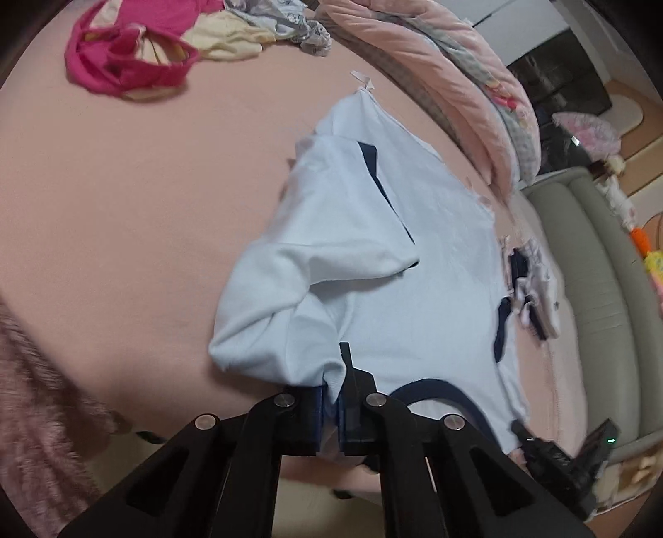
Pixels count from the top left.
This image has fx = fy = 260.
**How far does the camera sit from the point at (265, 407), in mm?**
71 mm.

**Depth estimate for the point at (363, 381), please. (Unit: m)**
0.089 m.

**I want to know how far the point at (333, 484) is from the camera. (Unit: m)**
0.107 m.

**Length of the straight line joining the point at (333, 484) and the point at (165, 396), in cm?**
9.9 cm.

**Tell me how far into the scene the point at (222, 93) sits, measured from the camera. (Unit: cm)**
16.5 cm.

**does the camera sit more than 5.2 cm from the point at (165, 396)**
Yes.

